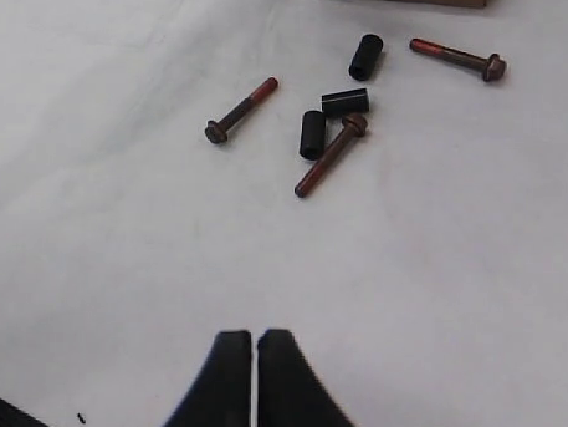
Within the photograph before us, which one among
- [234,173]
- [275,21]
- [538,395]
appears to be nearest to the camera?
[538,395]

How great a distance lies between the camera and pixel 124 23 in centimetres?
58.3

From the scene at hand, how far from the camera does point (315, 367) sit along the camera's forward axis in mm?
377

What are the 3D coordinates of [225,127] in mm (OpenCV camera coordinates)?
(-46, -68, 477)

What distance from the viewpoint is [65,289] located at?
0.444 metres

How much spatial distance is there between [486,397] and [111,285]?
0.255 meters

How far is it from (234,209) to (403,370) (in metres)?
0.163

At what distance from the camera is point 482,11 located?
1.610ft

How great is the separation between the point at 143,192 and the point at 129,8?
226 mm

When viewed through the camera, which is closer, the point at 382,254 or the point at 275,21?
the point at 382,254

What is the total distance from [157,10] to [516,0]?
32.1cm

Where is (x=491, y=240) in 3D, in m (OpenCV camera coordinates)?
(0.130, 0.017, 0.395)

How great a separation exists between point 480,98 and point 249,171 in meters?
0.176

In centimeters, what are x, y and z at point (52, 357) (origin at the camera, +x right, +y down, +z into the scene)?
(-15.9, 9.9, 41.8)

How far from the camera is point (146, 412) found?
0.385m

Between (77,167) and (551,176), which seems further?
(77,167)

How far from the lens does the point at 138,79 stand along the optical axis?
53.9 cm

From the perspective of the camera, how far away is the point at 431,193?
420mm

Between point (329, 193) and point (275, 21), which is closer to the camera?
point (329, 193)

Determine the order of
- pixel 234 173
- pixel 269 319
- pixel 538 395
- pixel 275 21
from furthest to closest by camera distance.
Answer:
pixel 275 21 → pixel 234 173 → pixel 269 319 → pixel 538 395

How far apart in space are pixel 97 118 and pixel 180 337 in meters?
0.225

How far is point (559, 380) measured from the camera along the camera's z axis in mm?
347

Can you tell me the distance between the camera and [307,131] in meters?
0.451
